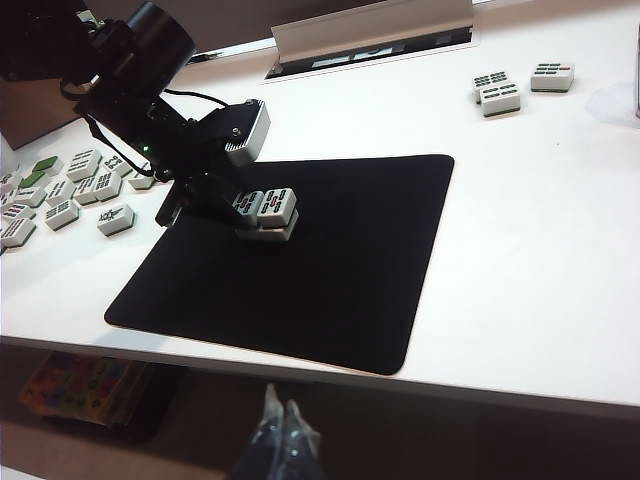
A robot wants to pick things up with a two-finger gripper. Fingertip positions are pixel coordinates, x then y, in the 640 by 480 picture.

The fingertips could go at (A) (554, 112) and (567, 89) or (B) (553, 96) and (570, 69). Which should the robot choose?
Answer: B

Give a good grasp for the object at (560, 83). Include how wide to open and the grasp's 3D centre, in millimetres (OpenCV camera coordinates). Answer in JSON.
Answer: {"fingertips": [[524, 76], [586, 88]], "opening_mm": 83, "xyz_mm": [285, -195, 571]}

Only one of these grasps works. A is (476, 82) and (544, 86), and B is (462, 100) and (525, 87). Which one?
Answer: B

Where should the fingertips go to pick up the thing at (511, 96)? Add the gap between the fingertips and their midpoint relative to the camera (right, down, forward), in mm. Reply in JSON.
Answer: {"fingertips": [[468, 106], [522, 90]], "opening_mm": 67, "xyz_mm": [218, -180, 587]}

